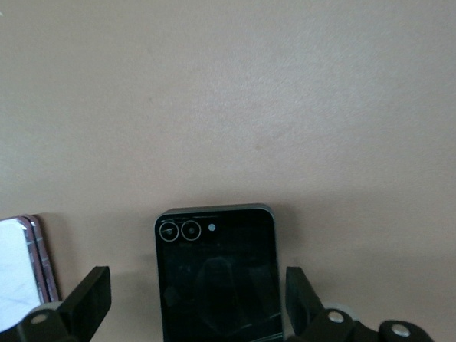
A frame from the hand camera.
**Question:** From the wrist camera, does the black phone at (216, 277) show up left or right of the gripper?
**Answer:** right

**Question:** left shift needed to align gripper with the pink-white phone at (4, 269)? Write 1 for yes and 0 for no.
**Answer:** 1

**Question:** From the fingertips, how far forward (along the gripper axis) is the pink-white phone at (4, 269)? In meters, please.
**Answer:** approximately 0.021 meters

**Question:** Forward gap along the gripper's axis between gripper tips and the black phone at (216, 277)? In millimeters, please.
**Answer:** approximately 6 millimeters

